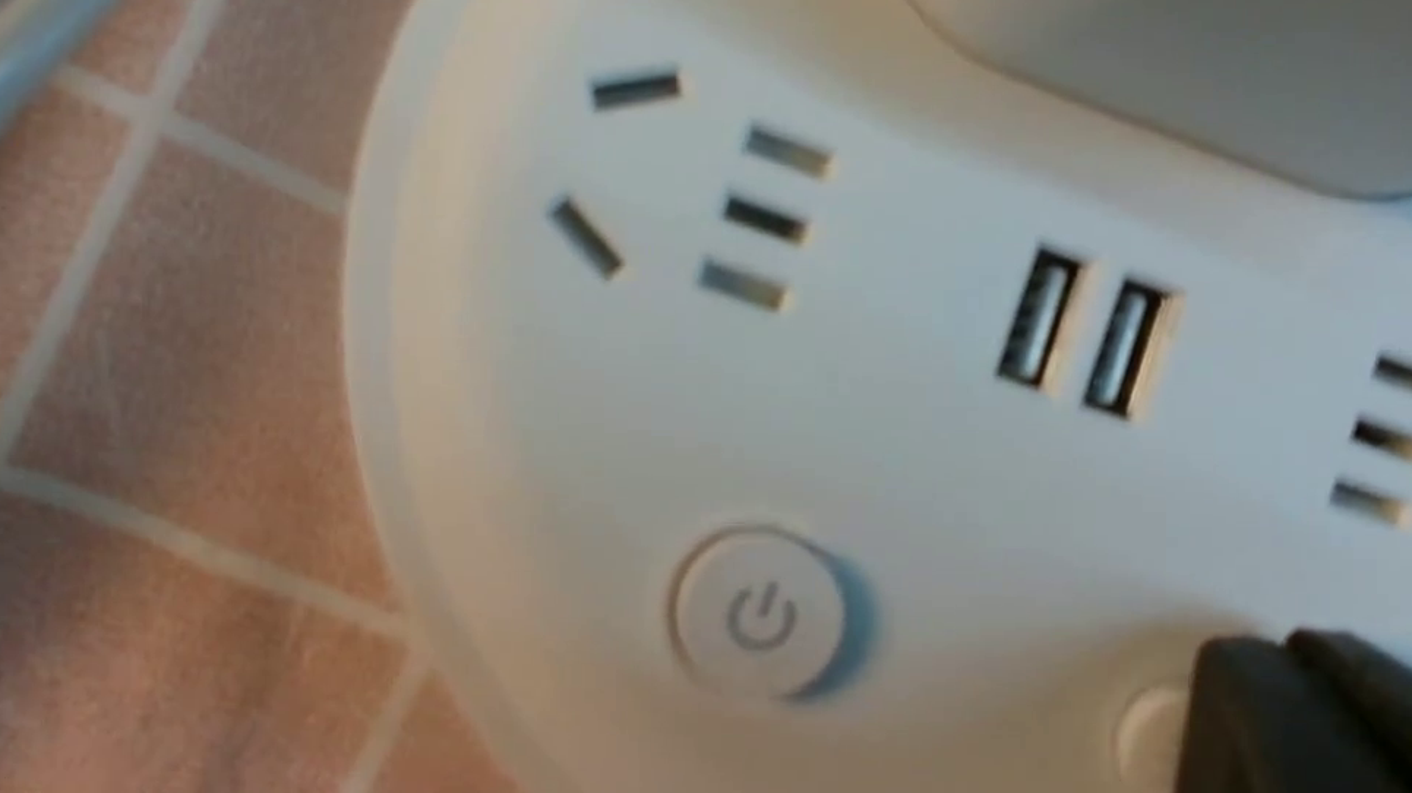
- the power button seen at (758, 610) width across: 1.5 cm
